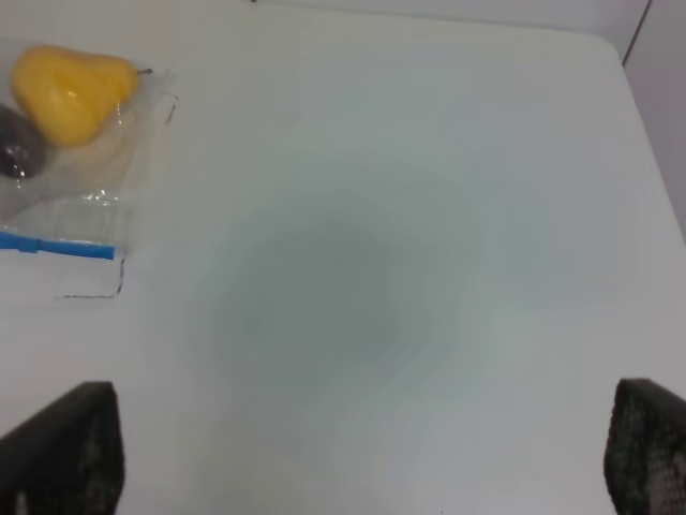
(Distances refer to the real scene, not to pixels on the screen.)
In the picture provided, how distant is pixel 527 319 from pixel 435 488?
132mm

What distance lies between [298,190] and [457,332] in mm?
159

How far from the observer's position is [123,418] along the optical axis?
37.3 centimetres

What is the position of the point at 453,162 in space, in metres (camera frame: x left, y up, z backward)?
(-0.089, 0.078, -0.508)

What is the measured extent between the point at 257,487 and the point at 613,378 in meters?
0.226

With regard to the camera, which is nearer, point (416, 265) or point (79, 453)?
point (79, 453)

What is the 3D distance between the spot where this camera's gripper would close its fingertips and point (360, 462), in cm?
25.7

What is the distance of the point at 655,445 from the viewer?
10.3cm

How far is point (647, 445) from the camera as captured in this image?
10.5 centimetres

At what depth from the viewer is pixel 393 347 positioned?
0.410 m

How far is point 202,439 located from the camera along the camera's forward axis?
14.46 inches

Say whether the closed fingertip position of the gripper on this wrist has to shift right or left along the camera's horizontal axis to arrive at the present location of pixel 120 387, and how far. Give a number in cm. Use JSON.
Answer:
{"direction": "left", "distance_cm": 13.5}

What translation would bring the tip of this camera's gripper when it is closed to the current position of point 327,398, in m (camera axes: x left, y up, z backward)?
(0.013, -0.051, -0.268)

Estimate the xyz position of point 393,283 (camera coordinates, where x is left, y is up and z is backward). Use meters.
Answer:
(-0.036, -0.015, -0.438)

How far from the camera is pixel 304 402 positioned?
385 millimetres

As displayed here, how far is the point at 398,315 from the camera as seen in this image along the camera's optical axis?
1.385 ft

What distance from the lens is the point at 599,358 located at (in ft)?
1.349

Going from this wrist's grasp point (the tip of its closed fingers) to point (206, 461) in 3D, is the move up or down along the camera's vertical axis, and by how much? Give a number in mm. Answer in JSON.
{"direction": "down", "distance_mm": 80}

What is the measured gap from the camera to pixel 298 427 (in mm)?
375

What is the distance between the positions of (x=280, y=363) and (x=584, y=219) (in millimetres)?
250

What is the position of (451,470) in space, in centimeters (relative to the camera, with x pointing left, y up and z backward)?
(-6.2, -11.6, -36.3)

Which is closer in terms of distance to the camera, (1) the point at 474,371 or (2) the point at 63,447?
(2) the point at 63,447

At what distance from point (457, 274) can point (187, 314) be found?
0.183 meters
